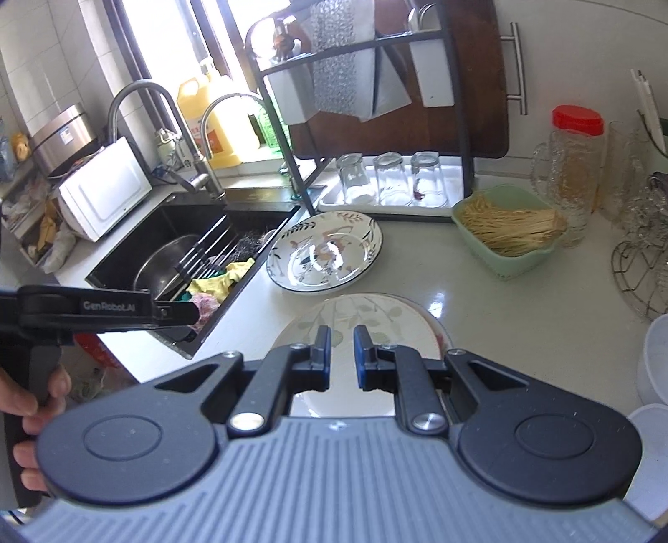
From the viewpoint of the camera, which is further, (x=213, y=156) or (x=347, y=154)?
(x=213, y=156)

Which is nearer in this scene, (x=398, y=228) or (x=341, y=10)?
(x=341, y=10)

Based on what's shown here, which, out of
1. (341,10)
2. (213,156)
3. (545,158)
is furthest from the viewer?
(213,156)

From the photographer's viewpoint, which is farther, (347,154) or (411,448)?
(347,154)

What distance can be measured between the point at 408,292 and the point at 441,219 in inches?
5.79

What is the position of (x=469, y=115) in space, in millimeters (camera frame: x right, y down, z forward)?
(205, -218, 410)

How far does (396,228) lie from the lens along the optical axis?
49.3 cm

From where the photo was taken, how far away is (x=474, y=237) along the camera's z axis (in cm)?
34.1

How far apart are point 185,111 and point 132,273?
1.832 ft

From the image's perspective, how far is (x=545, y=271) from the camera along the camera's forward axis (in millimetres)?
346

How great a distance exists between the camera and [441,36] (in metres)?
0.280

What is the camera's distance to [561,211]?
0.337m

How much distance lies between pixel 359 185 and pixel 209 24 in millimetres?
679

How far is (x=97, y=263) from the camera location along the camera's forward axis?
770 mm

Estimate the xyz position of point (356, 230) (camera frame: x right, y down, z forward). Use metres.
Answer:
(0.031, -0.042, 0.503)

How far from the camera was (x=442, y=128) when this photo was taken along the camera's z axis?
1.452 feet

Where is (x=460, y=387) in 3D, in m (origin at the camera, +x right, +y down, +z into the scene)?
(0.032, 0.034, 0.071)

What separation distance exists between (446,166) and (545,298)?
32.8 centimetres

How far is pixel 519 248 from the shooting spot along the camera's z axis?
32.3 cm

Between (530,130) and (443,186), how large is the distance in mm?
193

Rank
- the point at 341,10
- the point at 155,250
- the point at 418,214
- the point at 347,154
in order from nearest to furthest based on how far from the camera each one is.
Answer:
the point at 341,10 < the point at 418,214 < the point at 347,154 < the point at 155,250

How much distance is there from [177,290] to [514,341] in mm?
674

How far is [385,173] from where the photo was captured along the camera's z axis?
51.8 cm
